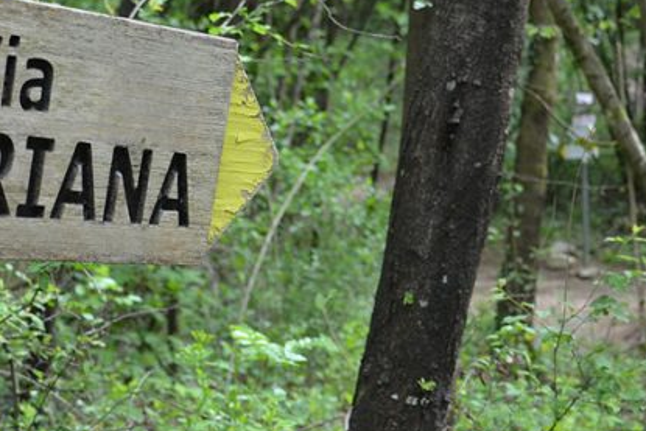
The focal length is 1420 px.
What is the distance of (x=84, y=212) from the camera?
1998 millimetres

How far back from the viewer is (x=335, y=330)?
8.38 meters

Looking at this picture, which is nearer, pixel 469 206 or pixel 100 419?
pixel 469 206

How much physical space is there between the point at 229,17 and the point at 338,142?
23.1 ft

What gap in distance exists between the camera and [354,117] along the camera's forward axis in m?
9.50

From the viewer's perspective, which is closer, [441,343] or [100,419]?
[441,343]

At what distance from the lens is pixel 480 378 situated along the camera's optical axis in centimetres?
529

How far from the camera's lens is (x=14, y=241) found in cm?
192

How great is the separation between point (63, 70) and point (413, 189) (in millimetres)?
1804

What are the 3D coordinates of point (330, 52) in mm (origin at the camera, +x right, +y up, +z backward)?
(61, 1260, -11076)

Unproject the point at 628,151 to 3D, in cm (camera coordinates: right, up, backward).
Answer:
(148, 31, -688)

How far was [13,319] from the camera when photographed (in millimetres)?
4600

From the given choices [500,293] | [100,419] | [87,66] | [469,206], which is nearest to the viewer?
[87,66]

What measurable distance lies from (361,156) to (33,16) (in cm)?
930

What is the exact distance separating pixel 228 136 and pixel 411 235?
147cm

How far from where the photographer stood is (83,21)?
198 centimetres

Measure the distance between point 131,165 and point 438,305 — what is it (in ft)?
5.57

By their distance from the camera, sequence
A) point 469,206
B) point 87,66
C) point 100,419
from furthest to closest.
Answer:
1. point 100,419
2. point 469,206
3. point 87,66

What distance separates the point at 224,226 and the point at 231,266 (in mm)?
7822

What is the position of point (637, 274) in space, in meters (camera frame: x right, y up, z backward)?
(1.11, -0.21, -5.00)

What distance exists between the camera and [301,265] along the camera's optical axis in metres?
9.94

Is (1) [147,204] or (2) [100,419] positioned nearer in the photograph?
(1) [147,204]

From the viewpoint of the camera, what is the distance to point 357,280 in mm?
10135
